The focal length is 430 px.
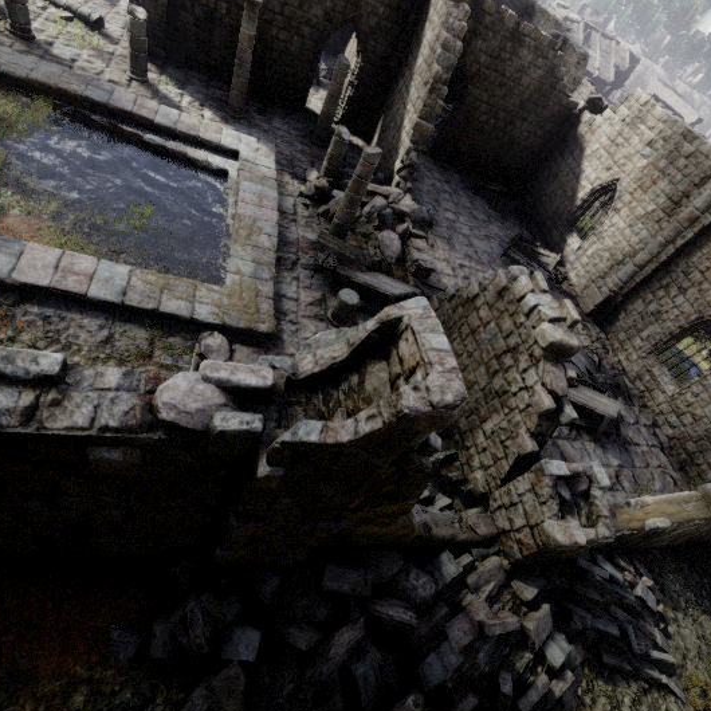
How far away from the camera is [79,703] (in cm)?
547

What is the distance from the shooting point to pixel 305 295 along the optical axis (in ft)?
40.8

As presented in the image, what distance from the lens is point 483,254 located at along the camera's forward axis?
1831cm

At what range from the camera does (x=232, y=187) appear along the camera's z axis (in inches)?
585

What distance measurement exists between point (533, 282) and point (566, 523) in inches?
205

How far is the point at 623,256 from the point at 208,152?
55.6 feet

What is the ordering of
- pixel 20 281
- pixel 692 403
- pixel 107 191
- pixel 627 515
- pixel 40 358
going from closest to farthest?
pixel 40 358
pixel 20 281
pixel 627 515
pixel 107 191
pixel 692 403

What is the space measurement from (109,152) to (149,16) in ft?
24.6

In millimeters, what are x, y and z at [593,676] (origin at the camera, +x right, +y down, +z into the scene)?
(4810, 6489, 8344)

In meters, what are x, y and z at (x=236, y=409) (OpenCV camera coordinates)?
(-1.09, 0.51, 4.01)

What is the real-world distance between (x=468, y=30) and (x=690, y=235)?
40.8 ft

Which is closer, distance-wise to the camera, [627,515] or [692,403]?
[627,515]

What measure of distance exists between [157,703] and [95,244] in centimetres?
972

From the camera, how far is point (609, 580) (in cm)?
937

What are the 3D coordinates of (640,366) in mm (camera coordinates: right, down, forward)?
(11154, 467, 16335)

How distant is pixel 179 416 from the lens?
371 centimetres

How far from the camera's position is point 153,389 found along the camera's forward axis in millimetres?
4009

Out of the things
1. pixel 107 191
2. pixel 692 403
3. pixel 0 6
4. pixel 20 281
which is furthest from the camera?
pixel 0 6

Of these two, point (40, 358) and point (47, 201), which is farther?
point (47, 201)

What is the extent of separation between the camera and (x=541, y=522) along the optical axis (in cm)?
762

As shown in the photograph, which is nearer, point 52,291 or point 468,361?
point 52,291

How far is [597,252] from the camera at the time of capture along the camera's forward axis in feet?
62.7

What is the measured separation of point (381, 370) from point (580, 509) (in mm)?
6174
